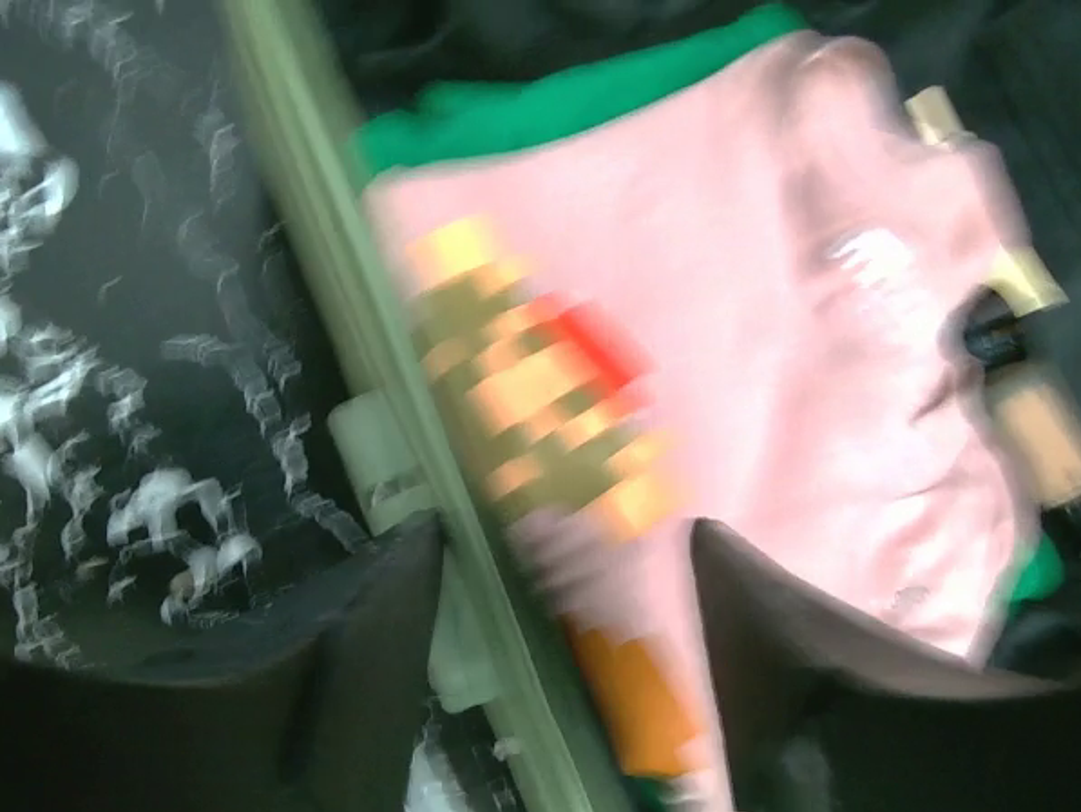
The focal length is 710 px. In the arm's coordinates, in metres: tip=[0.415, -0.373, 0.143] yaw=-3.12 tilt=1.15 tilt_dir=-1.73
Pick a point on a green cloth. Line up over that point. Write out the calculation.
Green cloth: at (464, 118)
Spot straight below the gripper: (529, 546)
Gap right in the image ≈ -0.015 m
Gap up in the image ≈ 0.147 m
Image right, in the arm's axes = (cos(yaw), sin(yaw)) = (cos(-3.12), sin(-3.12)) = (-1.000, -0.022)
Image up, in the arm's axes = (-sin(yaw), cos(yaw)) = (0.022, -1.000)
Move = gap right * image right + gap up * image up = -0.015 * (-1.000, -0.022) + 0.147 * (0.022, -1.000) = (0.018, -0.147) m
New position = tip + move = (0.415, -0.373) + (0.018, -0.147) = (0.433, -0.520) m
Distance to move = sqrt(0.018^2 + (-0.147)^2) = 0.148 m
Lined up already (within 0.02 m)? 0.148 >= 0.02, so no
